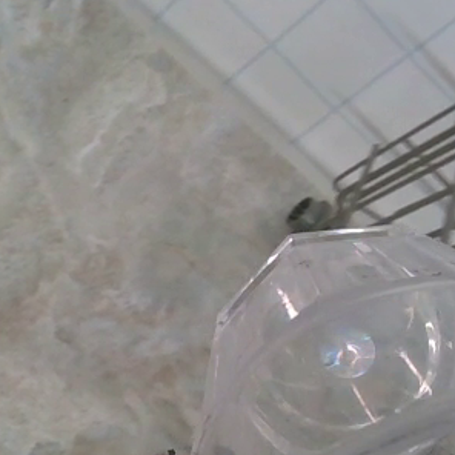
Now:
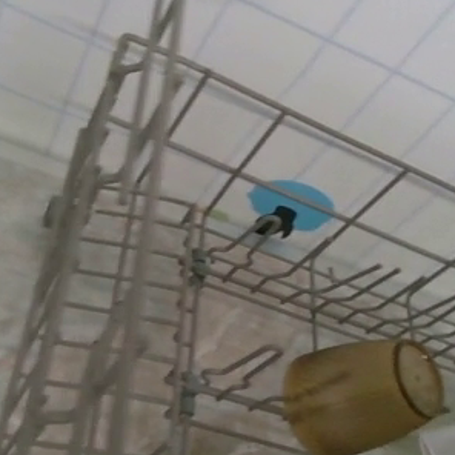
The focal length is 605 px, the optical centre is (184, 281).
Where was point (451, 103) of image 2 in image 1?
out of view
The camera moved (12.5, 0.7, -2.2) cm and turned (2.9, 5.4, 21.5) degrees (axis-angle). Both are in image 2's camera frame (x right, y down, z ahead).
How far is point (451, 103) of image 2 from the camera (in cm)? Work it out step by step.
Match in image 1: out of view, so can't triangulate
Depth ≈ 48.9 cm
